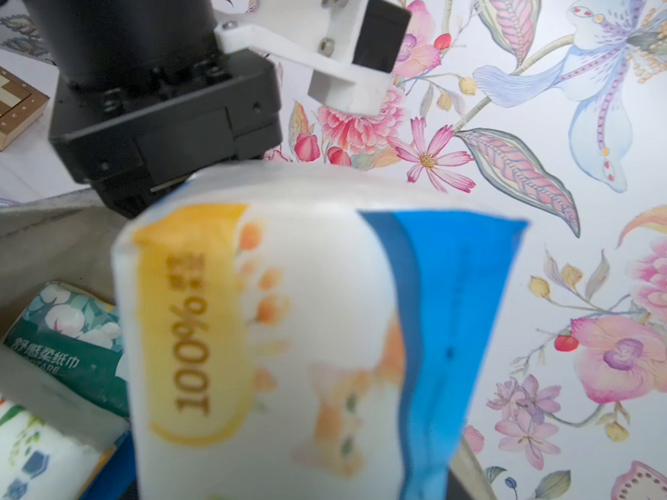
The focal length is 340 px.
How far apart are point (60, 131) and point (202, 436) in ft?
0.277

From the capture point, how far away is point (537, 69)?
1.302ft

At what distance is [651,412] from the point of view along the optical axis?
0.406 m

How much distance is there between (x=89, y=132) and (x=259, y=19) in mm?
78

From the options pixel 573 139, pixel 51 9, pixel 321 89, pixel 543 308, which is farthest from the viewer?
pixel 543 308

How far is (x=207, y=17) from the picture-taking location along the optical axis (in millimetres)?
102

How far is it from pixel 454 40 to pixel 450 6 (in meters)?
0.038

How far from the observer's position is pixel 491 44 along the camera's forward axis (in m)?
0.408

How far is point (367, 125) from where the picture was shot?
0.470 m

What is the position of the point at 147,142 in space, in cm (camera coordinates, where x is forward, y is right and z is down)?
(9.0, -5.4, -2.9)

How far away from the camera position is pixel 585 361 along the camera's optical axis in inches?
16.59

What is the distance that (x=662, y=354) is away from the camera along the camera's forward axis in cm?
39.8

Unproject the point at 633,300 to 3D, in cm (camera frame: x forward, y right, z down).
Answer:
(40.0, 31.2, 4.8)

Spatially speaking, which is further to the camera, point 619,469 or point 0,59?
point 0,59

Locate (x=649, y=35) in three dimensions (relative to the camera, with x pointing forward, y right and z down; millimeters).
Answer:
(362, 306, -197)

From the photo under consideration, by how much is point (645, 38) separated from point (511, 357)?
1.110ft

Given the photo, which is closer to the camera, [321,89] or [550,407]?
[321,89]

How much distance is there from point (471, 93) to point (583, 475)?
0.431 m

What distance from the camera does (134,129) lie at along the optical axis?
87 mm

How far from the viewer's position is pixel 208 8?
10.3 cm

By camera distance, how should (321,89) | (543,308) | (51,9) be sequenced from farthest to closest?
(543,308), (321,89), (51,9)

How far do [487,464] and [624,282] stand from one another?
25.9cm

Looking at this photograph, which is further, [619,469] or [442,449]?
[619,469]
